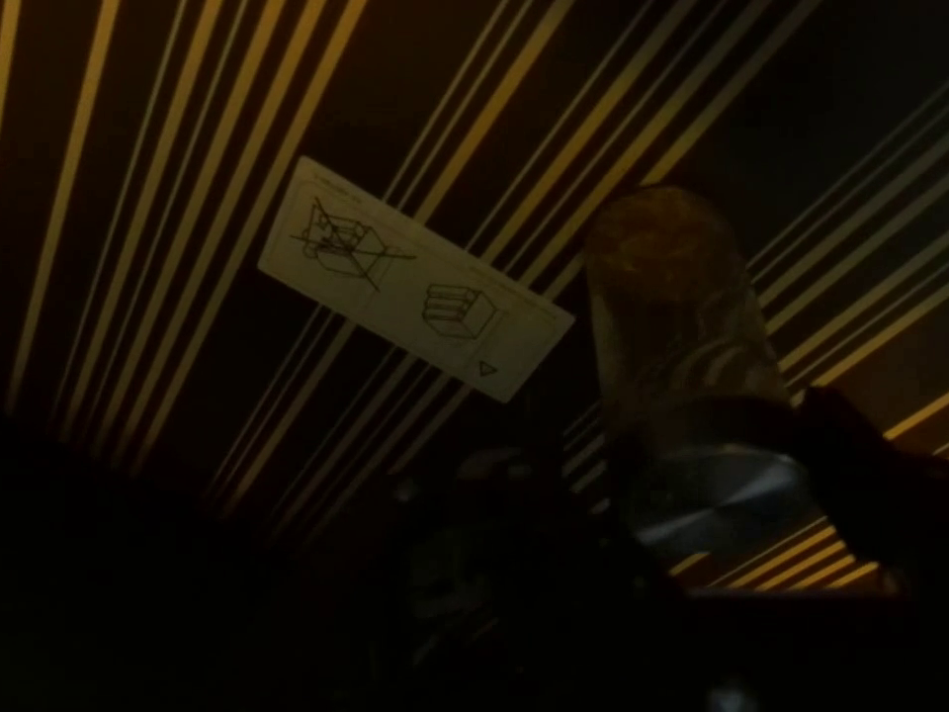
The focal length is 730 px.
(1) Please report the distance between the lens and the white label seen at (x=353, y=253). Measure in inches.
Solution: Approx. 9.5 in
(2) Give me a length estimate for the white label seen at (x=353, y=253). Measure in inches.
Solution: Approx. 3.9 in
